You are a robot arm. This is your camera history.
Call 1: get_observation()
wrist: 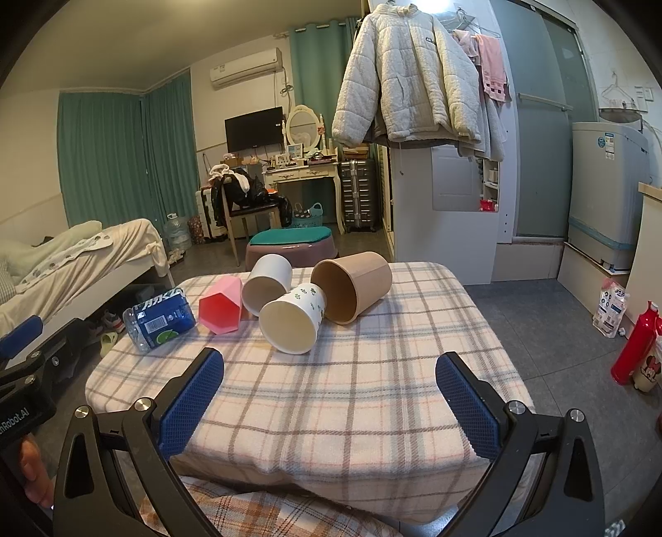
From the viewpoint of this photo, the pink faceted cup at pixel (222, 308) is thirty-four centimetres away.
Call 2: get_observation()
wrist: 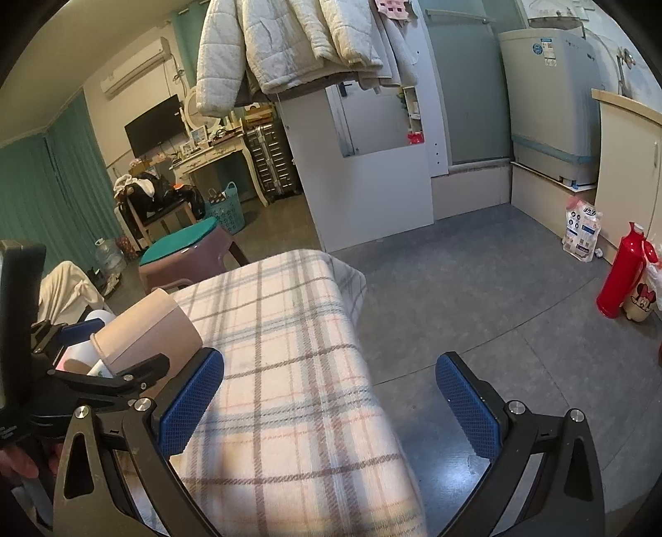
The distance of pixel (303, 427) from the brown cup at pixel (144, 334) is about fourteen centimetres.
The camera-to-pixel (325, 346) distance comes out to twenty centimetres.
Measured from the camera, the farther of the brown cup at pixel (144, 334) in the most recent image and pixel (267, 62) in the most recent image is pixel (267, 62) in the most recent image.
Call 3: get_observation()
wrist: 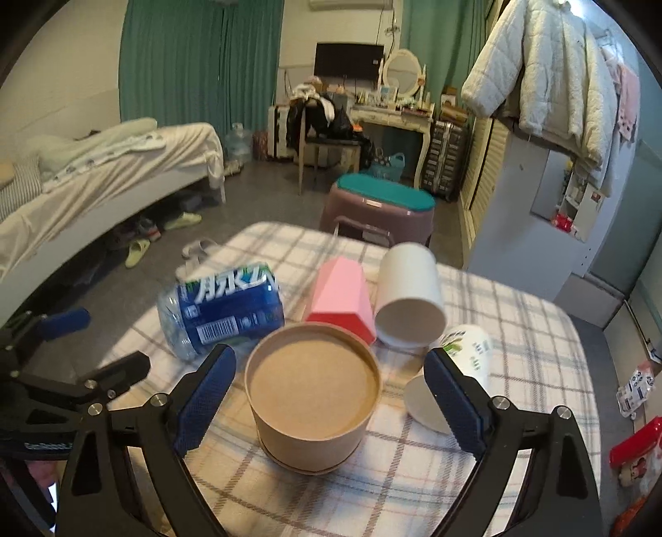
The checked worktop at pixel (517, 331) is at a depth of twenty-seven centimetres.
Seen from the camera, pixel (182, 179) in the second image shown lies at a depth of one hundred ninety-six centimetres.
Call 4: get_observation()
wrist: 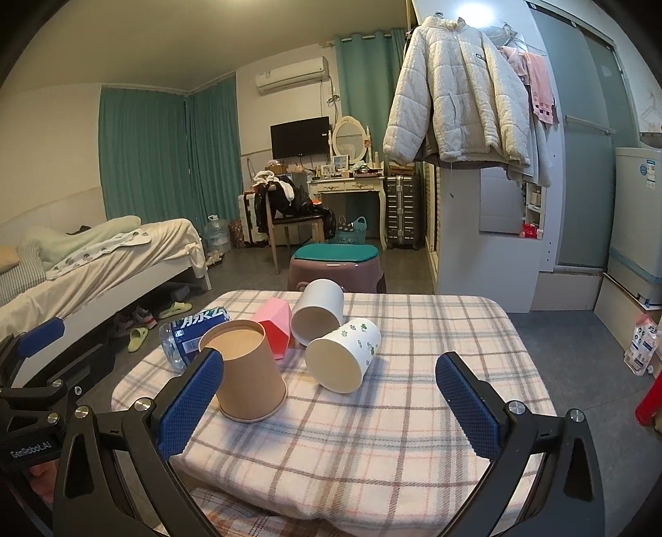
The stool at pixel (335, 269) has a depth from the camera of eighty-four centimetres.
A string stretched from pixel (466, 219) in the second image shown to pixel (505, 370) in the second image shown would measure ninety-two centimetres.
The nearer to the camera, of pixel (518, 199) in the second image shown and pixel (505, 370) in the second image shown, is pixel (505, 370) in the second image shown.
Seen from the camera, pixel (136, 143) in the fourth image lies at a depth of two hundred twenty centimetres.
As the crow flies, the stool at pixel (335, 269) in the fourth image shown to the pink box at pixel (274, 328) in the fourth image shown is fifty-three centimetres.
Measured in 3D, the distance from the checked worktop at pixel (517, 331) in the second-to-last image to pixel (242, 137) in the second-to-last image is two hundred ninety-three centimetres.
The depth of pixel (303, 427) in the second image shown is fifteen centimetres.
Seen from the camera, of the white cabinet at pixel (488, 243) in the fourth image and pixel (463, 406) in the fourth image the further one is the white cabinet at pixel (488, 243) in the fourth image.
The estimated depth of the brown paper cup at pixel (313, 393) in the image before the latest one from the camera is thirteen centimetres.
